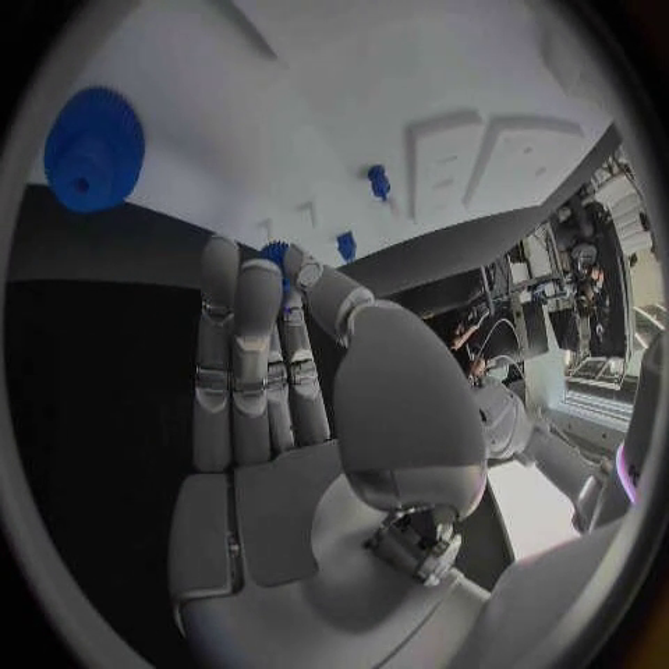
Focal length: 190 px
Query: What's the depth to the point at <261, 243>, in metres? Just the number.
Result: 0.172
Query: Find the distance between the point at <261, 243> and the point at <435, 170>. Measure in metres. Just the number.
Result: 0.164
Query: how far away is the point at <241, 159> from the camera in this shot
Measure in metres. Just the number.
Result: 0.084
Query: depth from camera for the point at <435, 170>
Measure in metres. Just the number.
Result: 0.110
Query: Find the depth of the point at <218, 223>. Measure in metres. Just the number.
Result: 0.126
